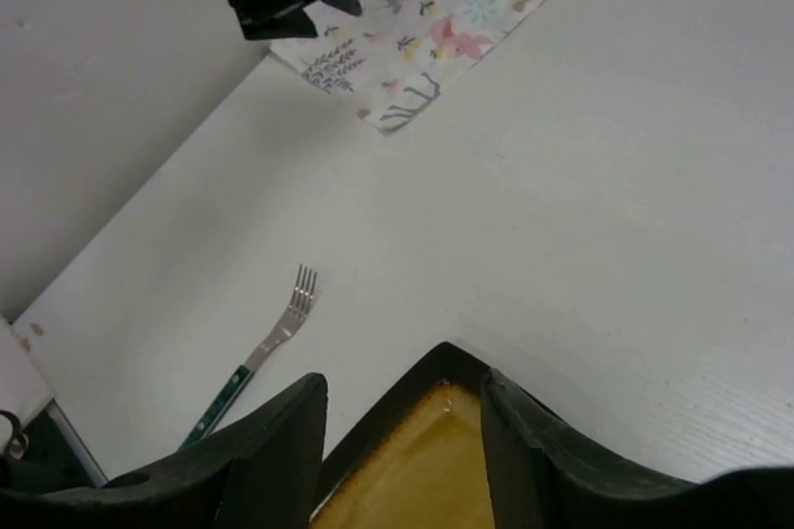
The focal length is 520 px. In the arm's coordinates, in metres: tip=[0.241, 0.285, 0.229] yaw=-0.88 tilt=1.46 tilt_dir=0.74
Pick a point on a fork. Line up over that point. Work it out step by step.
Fork: at (261, 353)
Where the gripper would land: (525, 519)
Gap right in the picture ~ -0.206 m
Gap up in the picture ~ 0.147 m
Picture right, in the arm's axes = (cos(yaw), sin(yaw)) = (cos(-0.88), sin(-0.88)) = (0.637, -0.771)
Picture up, in the arm's axes = (-sin(yaw), cos(yaw)) = (0.771, 0.637)
Move = gap right * picture right + gap up * picture up = -0.206 * (0.637, -0.771) + 0.147 * (0.771, 0.637) = (-0.018, 0.252) m
Goal = tip + move = (0.241, 0.285) + (-0.018, 0.252) = (0.223, 0.537) m
Length of the move = sqrt((-0.018)**2 + 0.252**2) = 0.253 m
Already lined up (within 0.02 m)? 0.253 >= 0.02, so no
